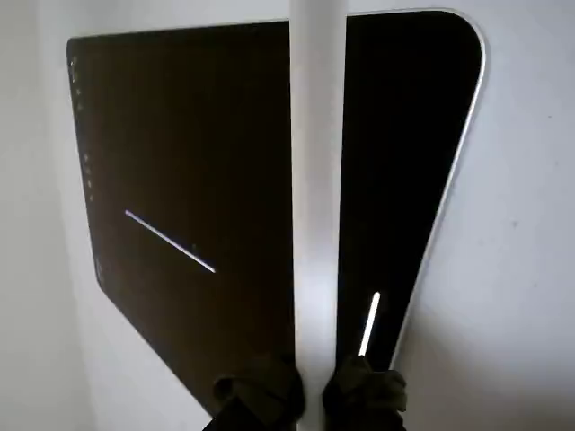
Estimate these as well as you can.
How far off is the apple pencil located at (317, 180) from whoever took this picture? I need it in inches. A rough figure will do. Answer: 3 inches.
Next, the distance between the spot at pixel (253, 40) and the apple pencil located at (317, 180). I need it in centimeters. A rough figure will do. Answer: Roughly 6 centimeters in a straight line.
